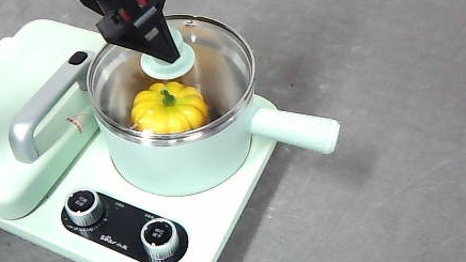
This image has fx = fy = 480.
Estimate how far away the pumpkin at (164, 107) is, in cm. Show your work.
Actual span ≈ 7.8 cm
Endpoints: (131, 107), (207, 107)
Apparent span = 207 − 131 = 76 px
Distance from the camera = focal length × actual span ÷ apparent span = 480 × 7.8 ÷ 76 = 49.3 cm
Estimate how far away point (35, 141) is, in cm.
47.0
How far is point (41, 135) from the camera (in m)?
0.474
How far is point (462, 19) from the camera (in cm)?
66.9
